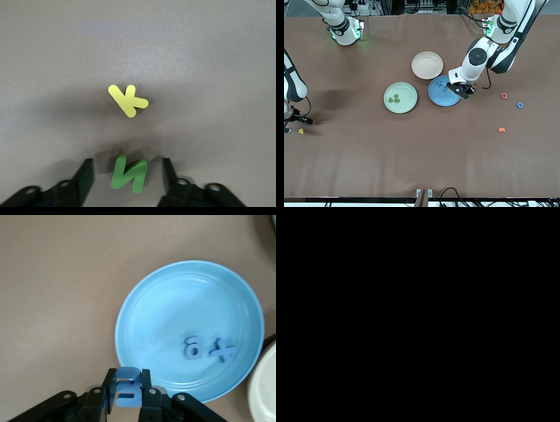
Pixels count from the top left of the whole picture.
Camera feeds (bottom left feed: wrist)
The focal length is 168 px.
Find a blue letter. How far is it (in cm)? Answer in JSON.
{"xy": [129, 386], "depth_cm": 14.8}
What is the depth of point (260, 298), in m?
0.24
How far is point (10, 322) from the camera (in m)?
0.24
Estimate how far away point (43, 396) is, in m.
0.26
